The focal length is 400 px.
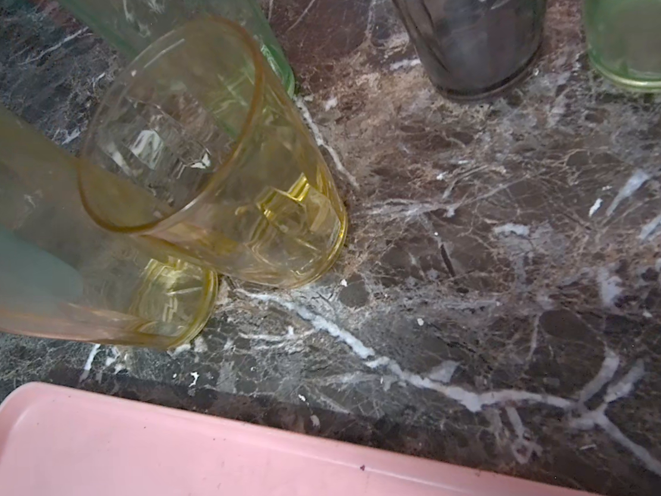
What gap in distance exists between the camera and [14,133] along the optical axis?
0.563ft

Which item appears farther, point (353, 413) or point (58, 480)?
point (58, 480)

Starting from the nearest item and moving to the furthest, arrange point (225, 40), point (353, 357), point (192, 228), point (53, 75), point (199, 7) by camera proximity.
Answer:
1. point (192, 228)
2. point (225, 40)
3. point (353, 357)
4. point (199, 7)
5. point (53, 75)

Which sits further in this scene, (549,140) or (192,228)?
(549,140)

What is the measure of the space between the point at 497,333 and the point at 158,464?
0.186 m

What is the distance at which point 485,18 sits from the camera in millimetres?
168

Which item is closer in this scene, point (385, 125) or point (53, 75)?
point (385, 125)

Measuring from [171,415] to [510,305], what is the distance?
0.599 feet

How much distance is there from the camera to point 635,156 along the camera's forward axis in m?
0.162

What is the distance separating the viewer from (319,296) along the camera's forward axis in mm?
212

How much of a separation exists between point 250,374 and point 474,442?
0.119 m

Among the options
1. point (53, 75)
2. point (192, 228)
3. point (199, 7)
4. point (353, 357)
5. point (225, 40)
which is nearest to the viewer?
point (192, 228)

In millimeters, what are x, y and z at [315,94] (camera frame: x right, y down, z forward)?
(-7, -88, 270)

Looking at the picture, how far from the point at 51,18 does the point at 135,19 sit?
1.176 feet

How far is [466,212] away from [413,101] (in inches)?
2.94

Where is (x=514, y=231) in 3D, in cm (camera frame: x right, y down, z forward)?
(8.5, -0.7, 17.5)

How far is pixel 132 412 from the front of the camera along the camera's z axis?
0.236 metres

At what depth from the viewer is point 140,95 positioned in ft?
0.608

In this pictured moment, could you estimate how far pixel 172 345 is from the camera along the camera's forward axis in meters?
0.242

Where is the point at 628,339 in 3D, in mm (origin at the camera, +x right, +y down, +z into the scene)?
(115, 33, 137)

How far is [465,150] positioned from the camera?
0.667ft

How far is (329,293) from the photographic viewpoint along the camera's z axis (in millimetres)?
210

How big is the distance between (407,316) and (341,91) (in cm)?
14.3
